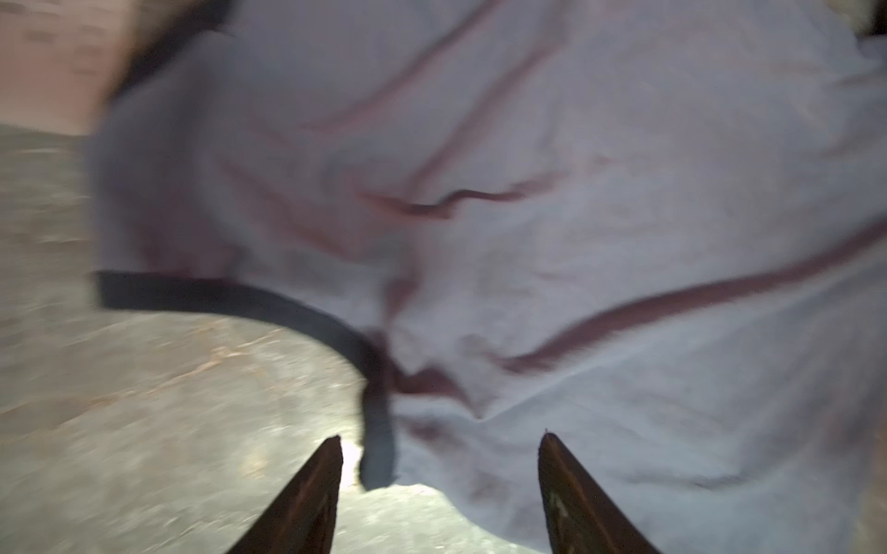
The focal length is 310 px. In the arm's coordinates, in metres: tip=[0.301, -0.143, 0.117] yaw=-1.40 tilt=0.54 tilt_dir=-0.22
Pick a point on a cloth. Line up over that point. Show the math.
Cloth: pixel (559, 204)
Going straight down, the gripper lands at: (404, 363)
Gap right in the image ≈ 0.108 m
Gap up in the image ≈ 0.099 m
Image right, in the arm's axes = (cos(yaw), sin(yaw)) = (cos(-1.40), sin(-1.40)) = (0.170, -0.985)
Image up, in the arm's axes = (-sin(yaw), cos(yaw)) = (0.985, 0.170)
Move = gap right * image right + gap up * image up = 0.108 * (0.170, -0.985) + 0.099 * (0.985, 0.170) = (0.116, -0.090) m
Goal = tip + move = (0.301, -0.143) + (0.116, -0.090) = (0.417, -0.233) m
Length of the move = sqrt(0.116^2 + (-0.090)^2) = 0.147 m
Lined up already (within 0.02 m)? 0.147 >= 0.02, so no
